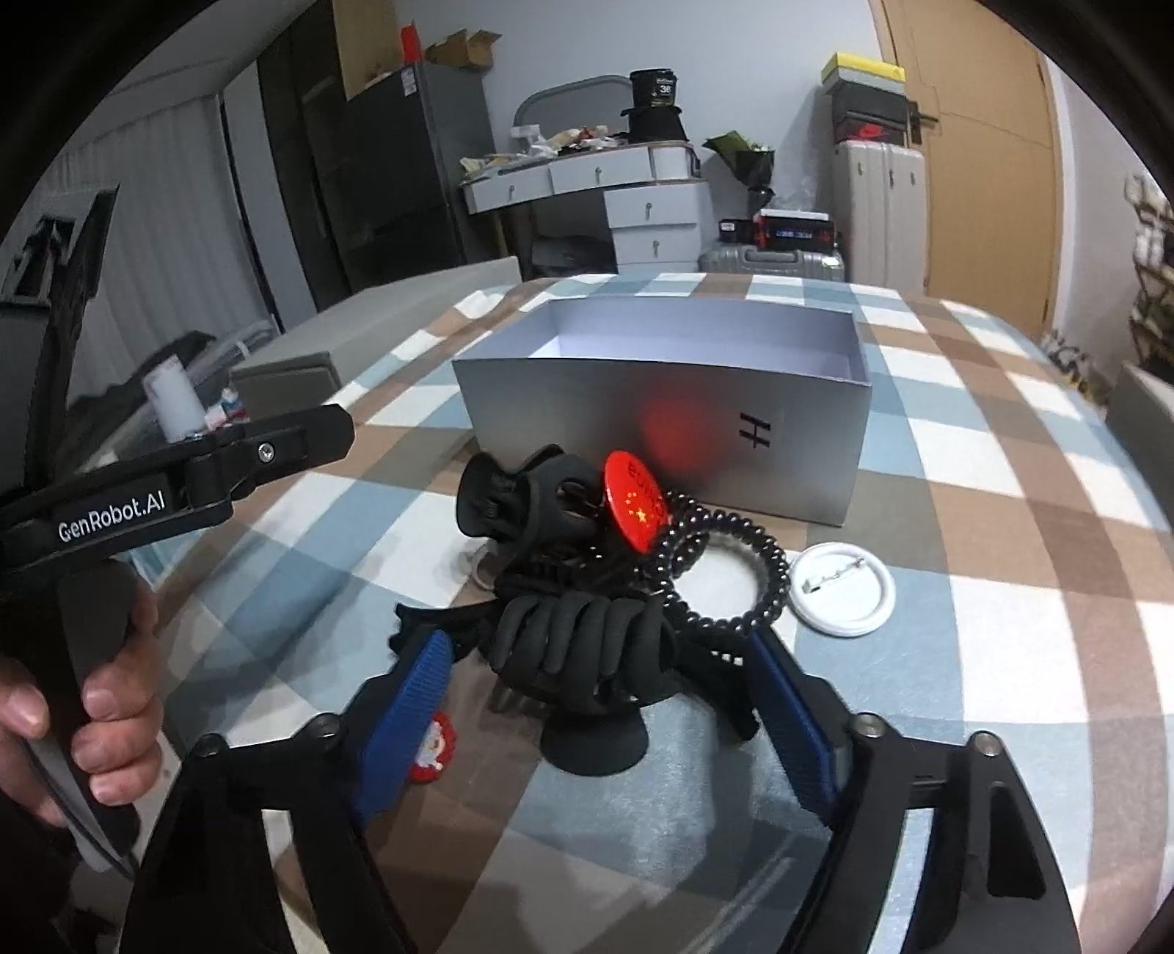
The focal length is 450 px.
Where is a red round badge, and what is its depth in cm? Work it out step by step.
Position in the image: (637, 512)
Endpoints: (610, 452), (655, 542)
Apparent size = sqrt((655 - 610)^2 + (542 - 452)^2) = 101 px
True size ≈ 3.6 cm
Depth = focal length * true size / apparent size = 450 * 3.6 / 101 = 16.0 cm
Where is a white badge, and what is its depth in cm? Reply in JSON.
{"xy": [844, 588], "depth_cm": 14.4}
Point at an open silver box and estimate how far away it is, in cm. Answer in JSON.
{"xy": [661, 426], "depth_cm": 17.7}
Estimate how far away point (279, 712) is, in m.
0.14
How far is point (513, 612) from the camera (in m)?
0.11
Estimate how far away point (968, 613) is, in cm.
12.4
